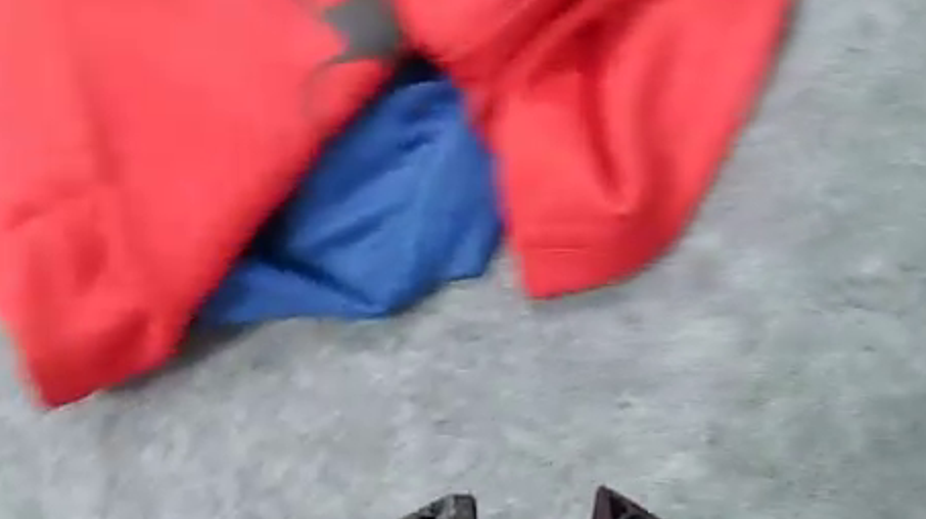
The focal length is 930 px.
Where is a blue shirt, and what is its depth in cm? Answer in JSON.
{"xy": [377, 217], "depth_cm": 21.9}
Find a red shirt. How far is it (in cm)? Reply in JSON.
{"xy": [142, 84], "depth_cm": 20.9}
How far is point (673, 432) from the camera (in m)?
0.211
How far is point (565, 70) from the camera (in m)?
0.205
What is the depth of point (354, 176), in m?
0.217
